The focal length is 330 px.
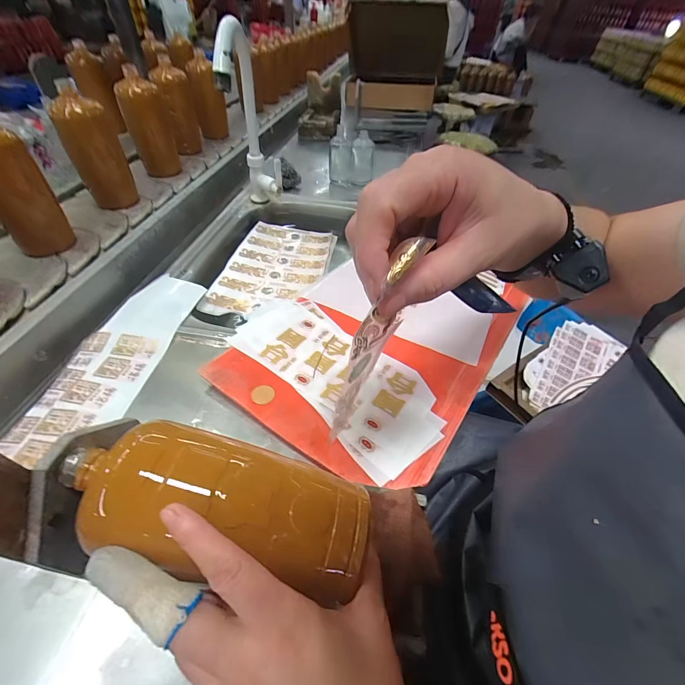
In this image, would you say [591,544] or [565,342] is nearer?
[591,544]

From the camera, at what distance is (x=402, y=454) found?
12.93 inches

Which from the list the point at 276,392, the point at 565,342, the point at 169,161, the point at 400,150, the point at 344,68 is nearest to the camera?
the point at 276,392

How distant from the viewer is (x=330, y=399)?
1.205 feet

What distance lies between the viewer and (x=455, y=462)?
40.7 centimetres

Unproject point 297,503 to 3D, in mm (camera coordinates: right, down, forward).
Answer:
(-27, 97, 199)

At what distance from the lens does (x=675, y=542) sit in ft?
0.46

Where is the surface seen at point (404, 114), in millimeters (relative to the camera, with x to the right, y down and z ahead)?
(237, -867, 1249)

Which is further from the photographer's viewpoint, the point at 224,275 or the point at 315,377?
the point at 224,275

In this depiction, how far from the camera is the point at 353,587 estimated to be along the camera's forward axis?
0.20 meters

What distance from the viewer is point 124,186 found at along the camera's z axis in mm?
634

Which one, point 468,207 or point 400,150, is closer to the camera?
point 468,207

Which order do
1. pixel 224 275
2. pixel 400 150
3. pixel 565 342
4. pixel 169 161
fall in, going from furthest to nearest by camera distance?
pixel 400 150 > pixel 565 342 > pixel 169 161 > pixel 224 275

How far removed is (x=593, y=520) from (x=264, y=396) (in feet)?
0.96

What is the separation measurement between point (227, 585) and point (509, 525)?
16.4 cm

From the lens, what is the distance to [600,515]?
16.4 centimetres

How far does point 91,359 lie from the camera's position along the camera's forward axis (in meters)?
0.42

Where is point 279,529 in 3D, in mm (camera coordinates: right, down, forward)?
(-36, 106, 186)

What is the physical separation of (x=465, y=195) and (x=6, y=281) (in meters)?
0.62

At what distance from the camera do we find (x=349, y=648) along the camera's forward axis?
6.16 inches

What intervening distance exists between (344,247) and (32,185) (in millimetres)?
512

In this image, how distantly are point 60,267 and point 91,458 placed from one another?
43.2cm

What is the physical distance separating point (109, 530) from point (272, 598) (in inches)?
3.89
